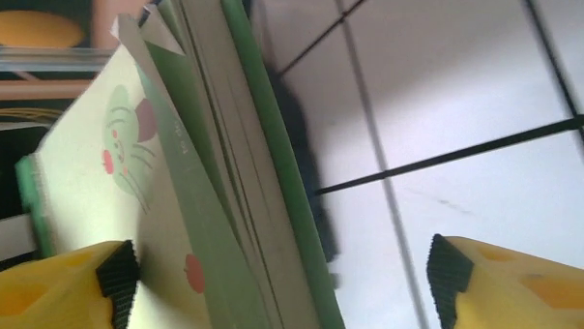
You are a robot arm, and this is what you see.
(1) What planar nudge makes the fingers point straight at the book located at (170, 158), in cm?
Solution: left: 2.5cm, up: 2.8cm
(2) How far does the camera sit from the book located at (170, 158), in cm?
Solution: 8.3cm
